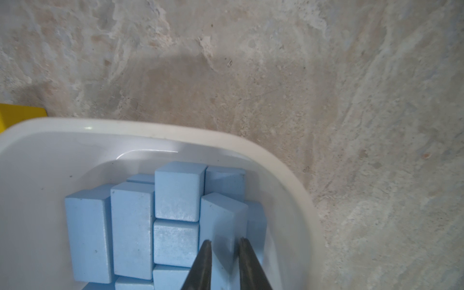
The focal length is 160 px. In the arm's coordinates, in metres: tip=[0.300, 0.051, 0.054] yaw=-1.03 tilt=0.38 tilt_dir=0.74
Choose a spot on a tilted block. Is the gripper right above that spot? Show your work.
Tilted block: pixel (221, 213)
Going straight down, the gripper lands at: (226, 246)
Error right in the picture ≈ -0.004 m
Error up in the picture ≈ 0.017 m
Picture right, in the arm's axes = (cos(yaw), sin(yaw)) = (cos(-1.03), sin(-1.03)) = (0.515, -0.857)
Picture up, in the arm's axes = (-sin(yaw), cos(yaw)) = (0.857, 0.515)
Move = error right · picture right + error up · picture up = -0.004 · (0.515, -0.857) + 0.017 · (0.857, 0.515) = (0.013, 0.012) m
Target = tip + move = (0.300, 0.051) + (0.013, 0.012) = (0.313, 0.063) m
Distance to move = √(0.013² + 0.012²) = 0.018 m
Lined up (within 0.02 m)? 0.018 < 0.02, so yes
